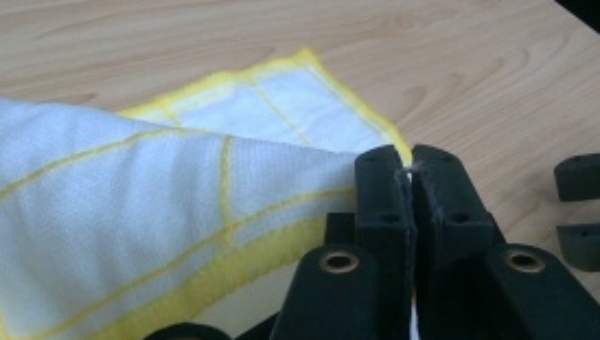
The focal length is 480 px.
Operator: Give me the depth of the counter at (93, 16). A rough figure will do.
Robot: It's 26 cm away.
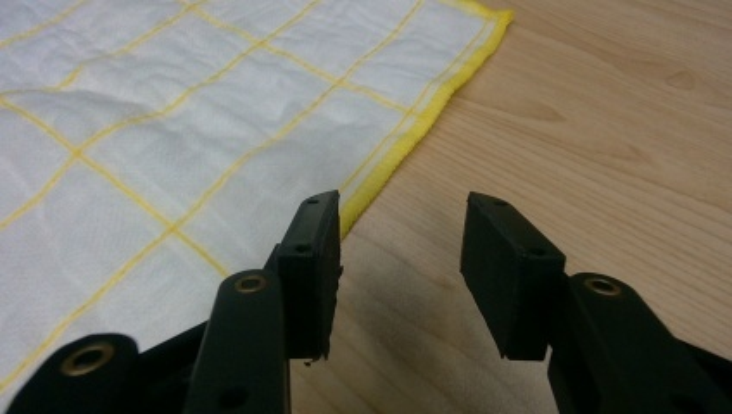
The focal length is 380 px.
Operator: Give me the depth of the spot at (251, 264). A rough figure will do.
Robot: It's 12 cm away.
